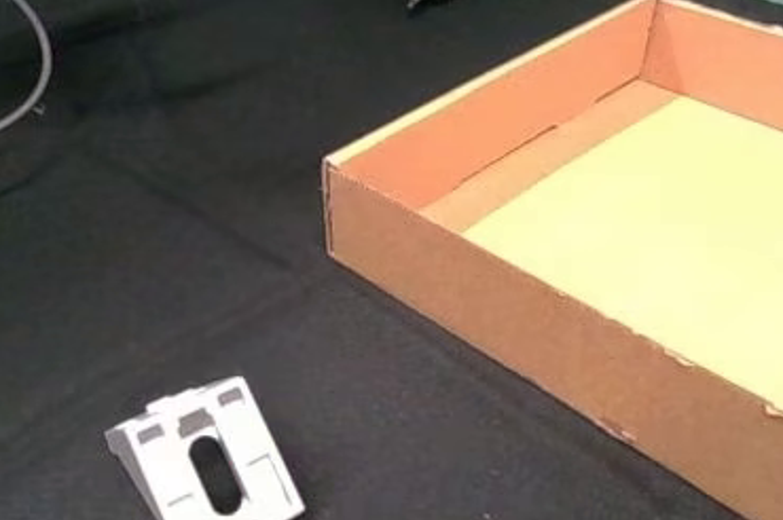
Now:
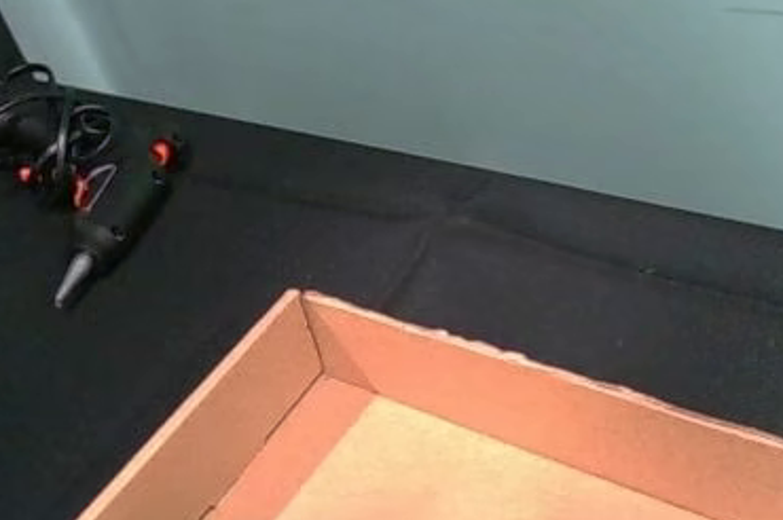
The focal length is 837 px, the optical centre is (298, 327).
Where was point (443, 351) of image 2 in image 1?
[772, 45]
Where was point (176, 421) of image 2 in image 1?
[566, 38]
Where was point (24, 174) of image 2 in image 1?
out of view
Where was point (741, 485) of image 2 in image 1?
out of view
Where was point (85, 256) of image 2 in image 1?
out of view
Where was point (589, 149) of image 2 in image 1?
out of view
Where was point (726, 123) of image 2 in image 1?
out of view
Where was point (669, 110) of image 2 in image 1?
out of view
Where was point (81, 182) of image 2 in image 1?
out of view
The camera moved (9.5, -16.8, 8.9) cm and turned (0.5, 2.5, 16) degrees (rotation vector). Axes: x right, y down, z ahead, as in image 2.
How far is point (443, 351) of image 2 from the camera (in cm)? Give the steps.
Match in image 1: (772, 45)
Lens distortion: small
With the camera's turn undone = (772, 45) rotated by (-0.5, -2.5, -16) degrees = (632, -53)
Disparity in y = -53 - 351 = -404 px
Pixels from centre = -53 - 327 = -380 px
Depth = (focal length · move down - pixels from centre · move ahead) / disparity = (837 · (-16.8) - (-380) · 8.9) / (-404) = (-14061.6 - (-3382)) / (-404) = -10679.6 / (-404) = 26.4 cm
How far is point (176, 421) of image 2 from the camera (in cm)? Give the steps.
Match in image 1: (566, 38)
Lens distortion: small
With the camera's turn undone = (566, 38) rotated by (-0.5, -2.5, -16) degrees = (439, -8)
Disparity in y = -8 - 421 = -429 px
Pixels from centre = -8 - 327 = -335 px
Depth = (focal length · move down - pixels from centre · move ahead) / disparity = (837 · (-16.8) - (-335) · 8.9) / (-429) = (-14061.6 - (-2981.5)) / (-429) = -11080.1 / (-429) = 25.8 cm
